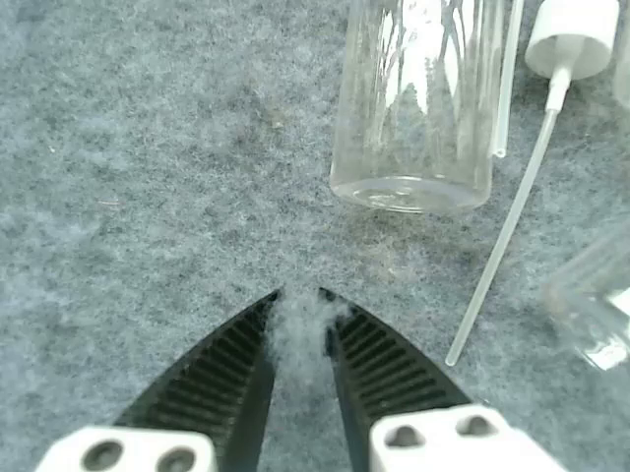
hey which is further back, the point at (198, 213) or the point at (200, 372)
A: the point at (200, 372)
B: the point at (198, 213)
B
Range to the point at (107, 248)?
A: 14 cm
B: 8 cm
A
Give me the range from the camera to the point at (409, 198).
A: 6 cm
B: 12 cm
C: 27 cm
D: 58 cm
B
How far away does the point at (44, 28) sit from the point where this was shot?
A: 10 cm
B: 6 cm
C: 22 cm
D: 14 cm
D
